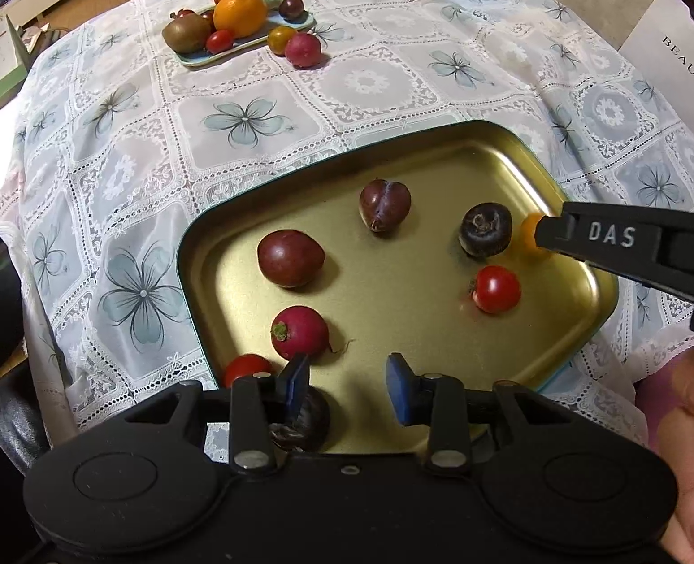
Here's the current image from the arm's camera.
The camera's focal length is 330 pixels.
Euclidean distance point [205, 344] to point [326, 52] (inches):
13
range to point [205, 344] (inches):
7
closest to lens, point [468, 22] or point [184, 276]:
point [184, 276]
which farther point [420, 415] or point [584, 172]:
point [584, 172]
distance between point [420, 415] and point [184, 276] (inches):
7
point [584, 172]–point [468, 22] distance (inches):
11
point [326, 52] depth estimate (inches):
13
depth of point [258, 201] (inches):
9
